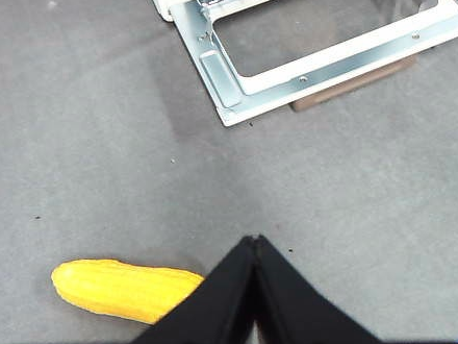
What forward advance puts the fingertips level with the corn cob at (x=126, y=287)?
203 millimetres more.
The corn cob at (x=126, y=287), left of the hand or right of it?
Left, as far as I can tell.
